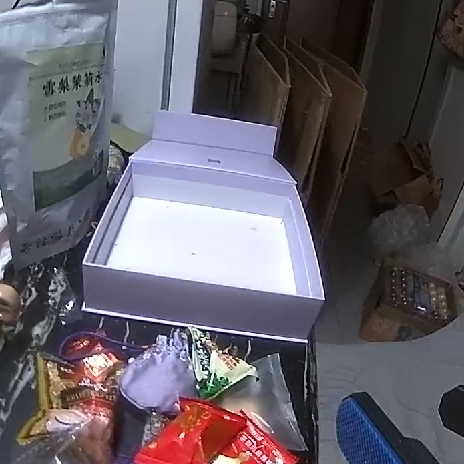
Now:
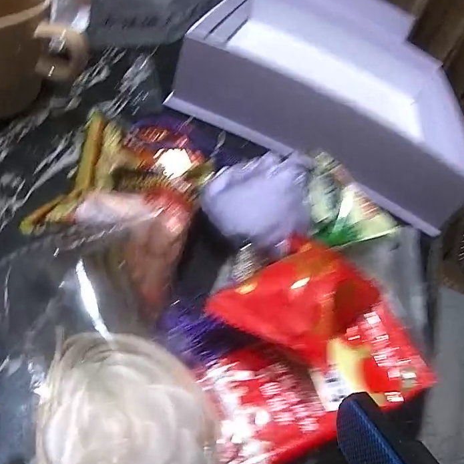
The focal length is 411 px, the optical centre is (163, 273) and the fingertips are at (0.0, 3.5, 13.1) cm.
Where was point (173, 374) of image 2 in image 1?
out of view
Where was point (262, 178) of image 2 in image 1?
[155, 364]
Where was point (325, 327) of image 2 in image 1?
[202, 457]
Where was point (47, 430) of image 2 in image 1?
out of view
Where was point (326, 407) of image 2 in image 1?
out of view
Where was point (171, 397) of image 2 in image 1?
out of view
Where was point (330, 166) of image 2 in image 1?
[201, 337]
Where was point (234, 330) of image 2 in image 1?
out of view
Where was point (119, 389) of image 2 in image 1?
out of view
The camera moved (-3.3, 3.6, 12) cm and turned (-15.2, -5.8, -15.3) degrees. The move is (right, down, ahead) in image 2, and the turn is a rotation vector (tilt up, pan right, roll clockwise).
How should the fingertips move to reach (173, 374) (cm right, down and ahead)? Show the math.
In image 1: out of view, so can't triangulate
Depth by eye ≈ 14.8 cm
Right of the camera = (x - centre x) · depth / focal length = (173 - 163) · 14.8 / 411 = 0.4 cm
Down from the camera = (y - centre y) · depth / focal length = (374 - 273) · 14.8 / 411 = 3.6 cm
From the fingertips = (right, down, depth) - fingertips = (0.4, 3.6, 14.8) - (0.0, 3.5, 13.1) = (0.4, 0.1, 1.7) cm
Between the fingers? no
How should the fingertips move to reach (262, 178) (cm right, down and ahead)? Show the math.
In image 1: (155, 364)
Lens distortion: too large to triangulate
Depth by eye ≈ 20.2 cm
Right of the camera ≈ 5.1 cm
Down from the camera ≈ -4.8 cm
From the fingertips = (right, down, depth) - fingertips = (5.1, -4.8, 20.2) - (0.0, 3.5, 13.1) = (5.1, -8.3, 7.1) cm
Between the fingers? no
